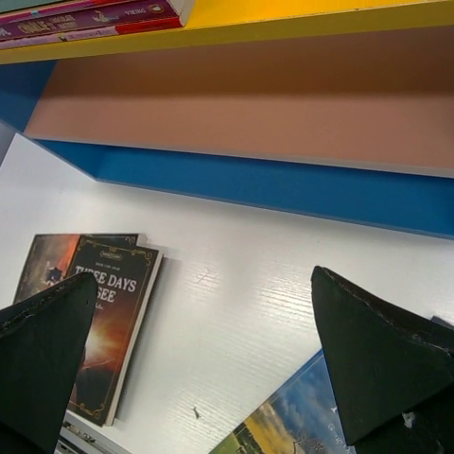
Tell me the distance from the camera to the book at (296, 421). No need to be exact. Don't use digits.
Thirty-four centimetres
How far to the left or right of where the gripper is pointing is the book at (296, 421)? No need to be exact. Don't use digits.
Eight centimetres to the right
